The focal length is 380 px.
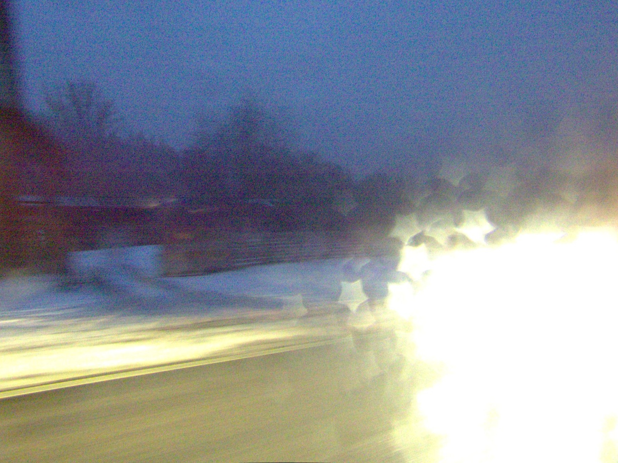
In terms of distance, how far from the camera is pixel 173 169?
25.0 m

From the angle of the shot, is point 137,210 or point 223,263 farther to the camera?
point 137,210

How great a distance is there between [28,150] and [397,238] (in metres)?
18.3

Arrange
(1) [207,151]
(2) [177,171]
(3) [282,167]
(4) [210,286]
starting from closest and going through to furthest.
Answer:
1. (4) [210,286]
2. (2) [177,171]
3. (1) [207,151]
4. (3) [282,167]

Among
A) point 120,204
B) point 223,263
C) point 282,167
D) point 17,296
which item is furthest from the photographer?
point 120,204

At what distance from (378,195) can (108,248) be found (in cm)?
2524

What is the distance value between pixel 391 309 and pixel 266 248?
10854mm

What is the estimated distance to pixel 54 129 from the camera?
10.8m

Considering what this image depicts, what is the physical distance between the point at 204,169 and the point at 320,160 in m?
20.3

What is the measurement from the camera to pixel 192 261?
15535 mm

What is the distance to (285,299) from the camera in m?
7.82

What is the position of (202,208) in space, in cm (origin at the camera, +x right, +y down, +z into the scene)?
(-751, -158, 2661)

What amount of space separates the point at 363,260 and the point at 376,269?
3176mm

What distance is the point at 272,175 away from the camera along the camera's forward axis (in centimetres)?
2677

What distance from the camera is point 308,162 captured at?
152 ft

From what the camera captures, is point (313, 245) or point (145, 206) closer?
point (313, 245)

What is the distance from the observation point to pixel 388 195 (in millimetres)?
27451

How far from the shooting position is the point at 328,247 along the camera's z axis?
63.5 feet

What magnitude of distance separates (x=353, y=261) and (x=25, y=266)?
11322 millimetres

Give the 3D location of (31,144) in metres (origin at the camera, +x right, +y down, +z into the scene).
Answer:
(-9.63, -2.93, 12.74)

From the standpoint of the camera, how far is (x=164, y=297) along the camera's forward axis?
8.38 meters

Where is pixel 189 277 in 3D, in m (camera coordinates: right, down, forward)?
(-4.09, 1.54, 12.87)

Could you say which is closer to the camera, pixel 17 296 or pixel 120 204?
pixel 17 296
